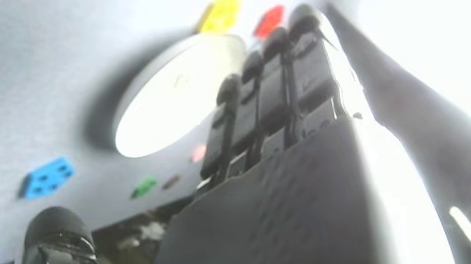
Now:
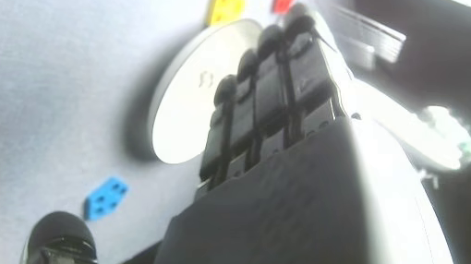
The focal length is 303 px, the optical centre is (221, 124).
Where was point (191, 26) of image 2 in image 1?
[181, 30]
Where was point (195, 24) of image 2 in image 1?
[185, 28]
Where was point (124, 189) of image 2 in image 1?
[69, 173]
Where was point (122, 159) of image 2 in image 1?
[78, 142]
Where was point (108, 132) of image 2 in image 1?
[73, 110]
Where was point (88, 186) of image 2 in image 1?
[35, 161]
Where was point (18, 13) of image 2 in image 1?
out of view
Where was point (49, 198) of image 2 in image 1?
out of view
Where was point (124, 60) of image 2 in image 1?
[112, 43]
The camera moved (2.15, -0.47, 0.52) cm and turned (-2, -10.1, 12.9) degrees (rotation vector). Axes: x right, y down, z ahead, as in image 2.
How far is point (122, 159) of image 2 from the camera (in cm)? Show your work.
Match in image 1: (78, 142)
Lens distortion: small
With the camera's turn undone = (78, 142) rotated by (2, 10.1, -12.9) degrees = (145, 154)
Shift in x = 145 − 122 = 23 px
Pixels from centre = 145 − 221 = -76 px
Depth = (focal length × move right − pixels from centre × move ahead) ÷ shift = (303 × 2.15 − (-76) × 0.52) ÷ 23 = (651.45 − (-39.52)) ÷ 23 = 690.97 ÷ 23 = 30.0 cm
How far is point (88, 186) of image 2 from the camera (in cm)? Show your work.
Match in image 1: (35, 161)
Lens distortion: small
With the camera's turn undone = (35, 161) rotated by (2, 10.1, -12.9) degrees = (113, 179)
Shift in x = 113 − 88 = 25 px
Pixels from centre = 113 − 221 = -108 px
Depth = (focal length × move right − pixels from centre × move ahead) ÷ shift = (303 × 2.15 − (-108) × 0.52) ÷ 25 = (651.45 − (-56.16)) ÷ 25 = 707.61 ÷ 25 = 28.3 cm
